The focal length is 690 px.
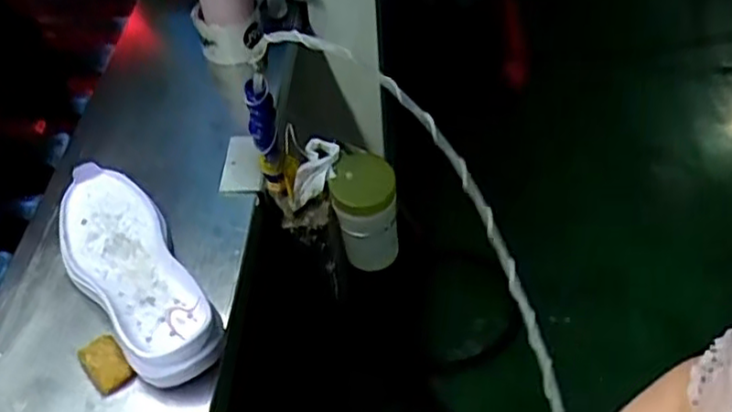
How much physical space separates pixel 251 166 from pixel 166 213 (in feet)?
0.354

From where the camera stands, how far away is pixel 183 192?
2.348 feet

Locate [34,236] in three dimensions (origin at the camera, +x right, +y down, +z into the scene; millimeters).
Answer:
(-350, 32, 730)

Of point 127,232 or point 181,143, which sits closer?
point 127,232

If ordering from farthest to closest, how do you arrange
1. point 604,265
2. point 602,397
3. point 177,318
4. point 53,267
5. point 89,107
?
point 602,397 → point 604,265 → point 89,107 → point 53,267 → point 177,318

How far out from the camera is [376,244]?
0.824m

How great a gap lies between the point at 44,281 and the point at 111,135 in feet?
0.617

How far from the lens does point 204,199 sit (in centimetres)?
71.2

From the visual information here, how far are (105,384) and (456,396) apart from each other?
0.784 meters

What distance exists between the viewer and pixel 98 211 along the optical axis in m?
0.695

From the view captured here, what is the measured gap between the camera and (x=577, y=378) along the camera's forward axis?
162.4cm

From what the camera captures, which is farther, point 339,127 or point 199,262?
point 339,127

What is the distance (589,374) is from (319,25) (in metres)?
1.089

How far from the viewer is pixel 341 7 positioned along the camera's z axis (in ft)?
3.128

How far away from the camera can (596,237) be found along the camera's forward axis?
4.860ft

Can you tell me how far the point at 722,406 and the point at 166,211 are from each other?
535 mm

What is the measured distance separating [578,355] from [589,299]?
0.161 metres

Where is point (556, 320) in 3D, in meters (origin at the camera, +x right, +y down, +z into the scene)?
(0.403, 0.243, 1.463)

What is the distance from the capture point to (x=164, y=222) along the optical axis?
27.23 inches

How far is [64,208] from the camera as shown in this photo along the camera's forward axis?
0.693m

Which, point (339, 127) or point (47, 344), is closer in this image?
point (47, 344)

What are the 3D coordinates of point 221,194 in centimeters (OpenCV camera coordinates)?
(-15.2, -1.2, 73.0)

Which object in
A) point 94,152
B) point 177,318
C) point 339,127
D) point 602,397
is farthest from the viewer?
point 602,397
